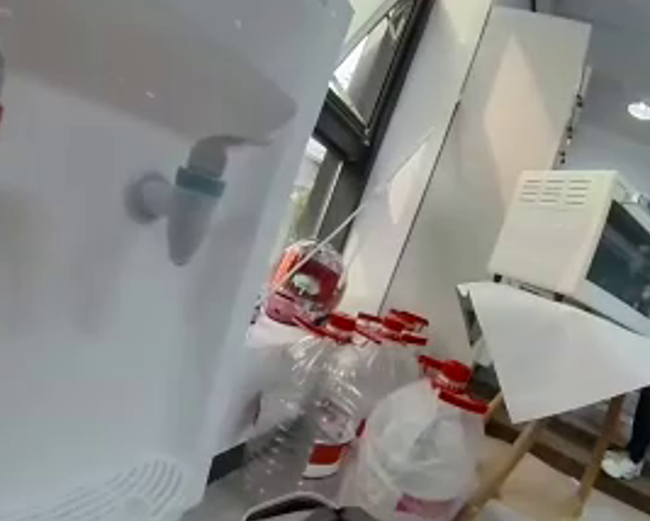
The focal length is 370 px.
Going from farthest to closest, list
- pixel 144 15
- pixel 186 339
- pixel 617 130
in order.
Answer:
1. pixel 617 130
2. pixel 186 339
3. pixel 144 15

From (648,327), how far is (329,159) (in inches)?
50.75

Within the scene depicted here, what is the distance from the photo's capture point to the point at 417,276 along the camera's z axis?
140.7cm

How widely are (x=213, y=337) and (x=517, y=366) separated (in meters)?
0.60

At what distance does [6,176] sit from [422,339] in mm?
937

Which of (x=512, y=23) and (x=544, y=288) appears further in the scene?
(x=512, y=23)

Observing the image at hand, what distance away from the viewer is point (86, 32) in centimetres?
12.8

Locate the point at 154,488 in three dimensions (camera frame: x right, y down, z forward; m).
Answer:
(-0.138, 0.175, 0.241)

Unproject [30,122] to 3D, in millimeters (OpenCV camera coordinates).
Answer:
(-128, -66, 139)

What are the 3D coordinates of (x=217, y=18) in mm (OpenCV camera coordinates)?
(-51, -118, 165)

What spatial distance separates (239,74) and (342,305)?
1.38m

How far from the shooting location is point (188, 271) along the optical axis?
0.799 feet

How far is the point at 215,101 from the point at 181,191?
5.8 centimetres

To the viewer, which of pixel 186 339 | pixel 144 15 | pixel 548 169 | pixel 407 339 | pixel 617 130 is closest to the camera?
pixel 144 15

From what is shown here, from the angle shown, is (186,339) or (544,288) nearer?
(186,339)

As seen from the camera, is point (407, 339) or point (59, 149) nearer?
point (59, 149)

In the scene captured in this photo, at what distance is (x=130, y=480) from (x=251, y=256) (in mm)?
194

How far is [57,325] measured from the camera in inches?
6.99

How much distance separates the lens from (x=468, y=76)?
4.640 ft

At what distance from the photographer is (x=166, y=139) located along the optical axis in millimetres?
200

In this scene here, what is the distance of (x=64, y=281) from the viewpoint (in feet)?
0.58

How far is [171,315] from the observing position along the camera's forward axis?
0.24 metres

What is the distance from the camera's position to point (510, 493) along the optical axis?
69.8 centimetres
